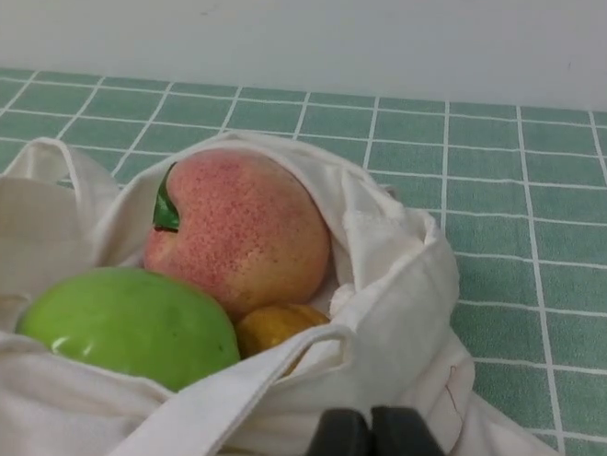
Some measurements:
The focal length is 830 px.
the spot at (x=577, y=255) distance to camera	44.2 centimeters.
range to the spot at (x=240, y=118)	56.8 centimeters.
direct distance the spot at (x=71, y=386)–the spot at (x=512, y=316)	22.5 centimeters.
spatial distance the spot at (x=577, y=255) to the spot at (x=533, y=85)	17.9 centimeters.
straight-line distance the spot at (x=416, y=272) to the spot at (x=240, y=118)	28.3 centimeters.
